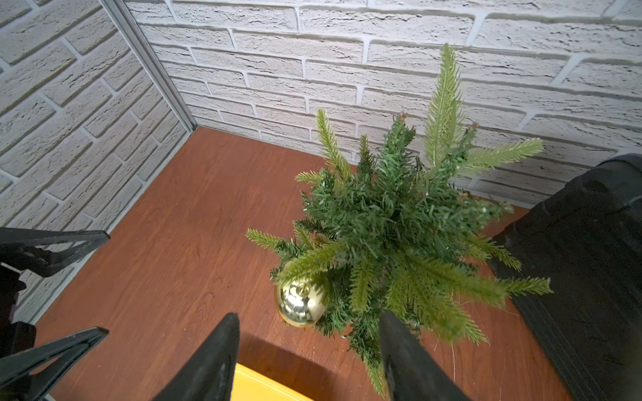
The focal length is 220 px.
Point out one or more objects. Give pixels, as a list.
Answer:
- mirror-like pale gold ornament (299, 303)

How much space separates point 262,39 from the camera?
0.482 m

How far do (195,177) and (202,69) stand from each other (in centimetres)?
27.9

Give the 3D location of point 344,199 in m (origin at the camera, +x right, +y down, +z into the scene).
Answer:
(0.030, 0.002, 0.197)

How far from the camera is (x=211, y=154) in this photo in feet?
2.334

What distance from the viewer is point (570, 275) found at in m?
0.307

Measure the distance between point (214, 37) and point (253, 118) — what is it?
8.14 inches

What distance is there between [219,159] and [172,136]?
20.8 centimetres

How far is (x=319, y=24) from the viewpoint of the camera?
0.423m

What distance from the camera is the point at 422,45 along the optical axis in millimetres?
389

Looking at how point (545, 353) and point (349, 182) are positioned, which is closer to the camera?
point (349, 182)

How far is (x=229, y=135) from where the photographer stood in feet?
2.442

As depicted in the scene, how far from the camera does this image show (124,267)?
55.9 cm

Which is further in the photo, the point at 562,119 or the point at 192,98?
the point at 192,98

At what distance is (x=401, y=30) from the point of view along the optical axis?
38.4 cm

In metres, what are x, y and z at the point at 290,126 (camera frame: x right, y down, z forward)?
(-0.057, -0.191, 0.651)

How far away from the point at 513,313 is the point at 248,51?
29.11 inches
